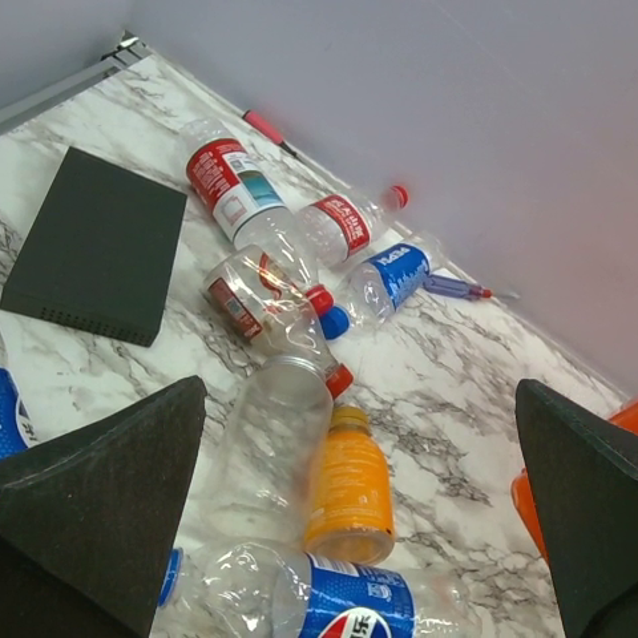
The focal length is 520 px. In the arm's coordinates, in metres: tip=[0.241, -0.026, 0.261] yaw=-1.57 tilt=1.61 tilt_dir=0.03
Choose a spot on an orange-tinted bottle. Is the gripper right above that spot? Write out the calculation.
Orange-tinted bottle: at (350, 524)
Going straight down, the gripper lands at: (118, 598)
Gap right in the picture ~ 0.118 m
Gap up in the picture ~ 0.053 m
Picture right, in the arm's axes = (cos(yaw), sin(yaw)) = (cos(-1.57), sin(-1.57)) = (0.001, -1.000)
Picture up, in the arm's axes = (-sin(yaw), cos(yaw)) = (1.000, 0.001)
Move = gap right * picture right + gap up * picture up = 0.118 * (0.001, -1.000) + 0.053 * (1.000, 0.001) = (0.053, -0.118) m
Target = tip + move = (0.241, -0.026) + (0.053, -0.118) = (0.294, -0.144) m
Length of the move = sqrt(0.053**2 + (-0.118)**2) = 0.129 m
Lined up (within 0.02 m)? 0.129 >= 0.02, so no
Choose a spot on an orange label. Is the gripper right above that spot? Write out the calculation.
Orange label: at (354, 485)
Going straight down, the gripper lands at: (118, 598)
Gap right in the picture ~ 0.120 m
Gap up in the picture ~ 0.081 m
Picture right, in the arm's axes = (cos(yaw), sin(yaw)) = (cos(-1.57), sin(-1.57)) = (0.001, -1.000)
Picture up, in the arm's axes = (-sin(yaw), cos(yaw)) = (1.000, 0.001)
Move = gap right * picture right + gap up * picture up = 0.120 * (0.001, -1.000) + 0.081 * (1.000, 0.001) = (0.081, -0.120) m
Target = tip + move = (0.241, -0.026) + (0.081, -0.120) = (0.322, -0.146) m
Length of the move = sqrt(0.081**2 + (-0.120)**2) = 0.145 m
Lined up (within 0.02 m)? 0.145 >= 0.02, so no
